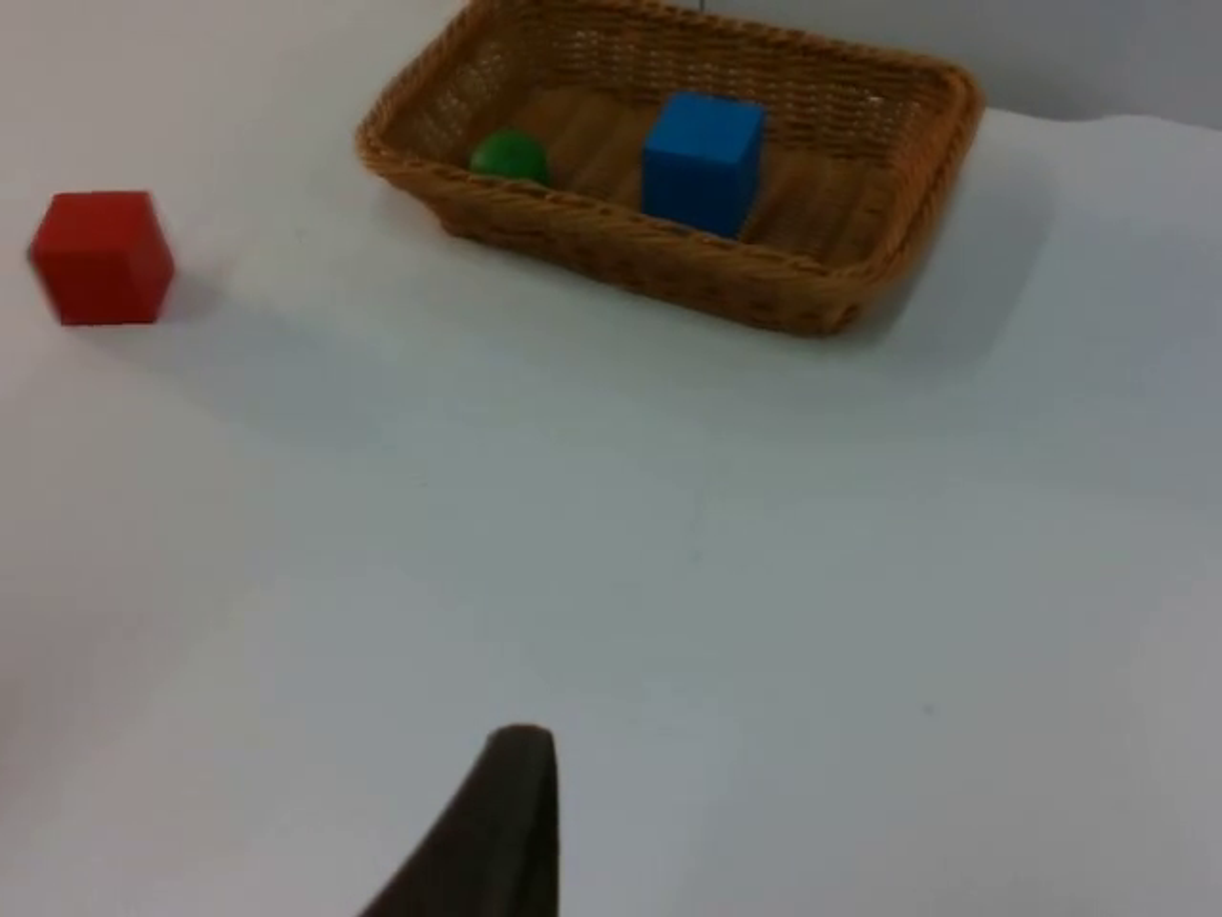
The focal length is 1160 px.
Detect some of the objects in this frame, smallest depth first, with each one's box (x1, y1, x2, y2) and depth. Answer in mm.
- red cube: [29, 191, 174, 325], 566 mm
- blue cube: [642, 92, 766, 239], 567 mm
- green ball: [470, 128, 550, 185], 598 mm
- brown wicker basket: [357, 0, 983, 334], 645 mm

